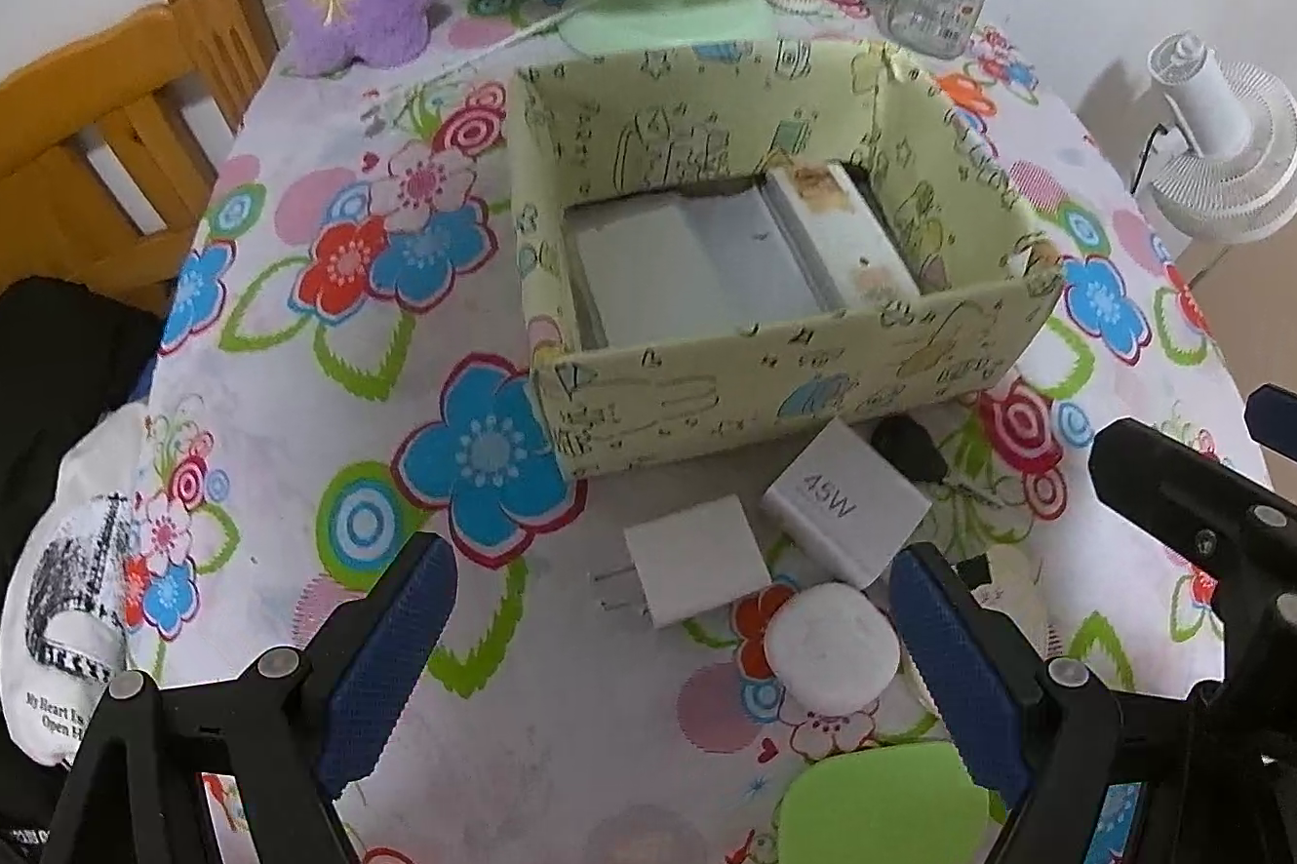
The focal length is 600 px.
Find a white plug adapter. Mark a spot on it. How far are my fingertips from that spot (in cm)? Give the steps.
Where the fingertips would meet: at (667, 532), depth ~ 13.1 cm
White plug adapter: at (696, 558), depth ~ 21.2 cm
Forward = object depth - fingertip depth = 21.2 - 13.1 = 8.1 cm
Right of the fingertips ~ 1.1 cm
Down from the fingertips ~ 3.2 cm
Total distance = sqrt(forward**2 + right**2 + down**2) = sqrt(8.1**2 + 1.1**2 + 3.2**2) = 8.8 cm
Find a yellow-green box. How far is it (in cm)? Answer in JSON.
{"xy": [760, 378], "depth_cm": 18.9}
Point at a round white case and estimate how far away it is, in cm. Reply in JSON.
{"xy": [833, 648], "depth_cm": 20.1}
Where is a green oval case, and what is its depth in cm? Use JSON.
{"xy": [876, 822], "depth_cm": 17.8}
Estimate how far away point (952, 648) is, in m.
0.08
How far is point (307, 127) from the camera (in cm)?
35.4
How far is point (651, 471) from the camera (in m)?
0.25
